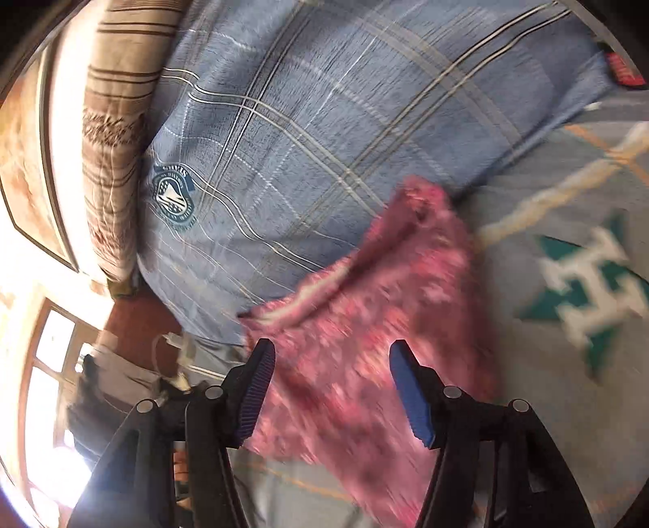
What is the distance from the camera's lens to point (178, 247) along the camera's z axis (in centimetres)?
43.6

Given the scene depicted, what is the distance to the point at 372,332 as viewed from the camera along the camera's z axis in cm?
20.1

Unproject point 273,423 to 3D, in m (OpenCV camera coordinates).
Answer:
(-0.071, 0.190, 0.281)

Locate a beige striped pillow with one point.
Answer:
(118, 122)

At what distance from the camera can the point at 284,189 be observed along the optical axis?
0.271 m

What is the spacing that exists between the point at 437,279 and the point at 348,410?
13.0 cm

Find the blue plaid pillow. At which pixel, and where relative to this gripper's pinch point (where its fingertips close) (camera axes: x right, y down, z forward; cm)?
(325, 134), offset (-0.4, -17.6, 8.4)

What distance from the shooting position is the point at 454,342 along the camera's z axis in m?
0.126

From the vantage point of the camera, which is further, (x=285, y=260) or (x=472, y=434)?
(x=285, y=260)

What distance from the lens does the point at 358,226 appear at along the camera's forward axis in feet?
0.858

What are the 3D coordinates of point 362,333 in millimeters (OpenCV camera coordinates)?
(30, 49, 215)

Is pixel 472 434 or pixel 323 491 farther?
pixel 323 491

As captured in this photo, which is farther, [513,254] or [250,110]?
[250,110]

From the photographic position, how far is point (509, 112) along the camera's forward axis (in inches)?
5.11

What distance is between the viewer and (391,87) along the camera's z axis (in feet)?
0.521

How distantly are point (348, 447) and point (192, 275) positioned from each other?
460 mm

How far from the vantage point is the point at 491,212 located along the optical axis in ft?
0.548

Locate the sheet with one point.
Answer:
[568,366]

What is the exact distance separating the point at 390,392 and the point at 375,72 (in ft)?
0.837

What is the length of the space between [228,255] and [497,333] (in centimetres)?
37.9
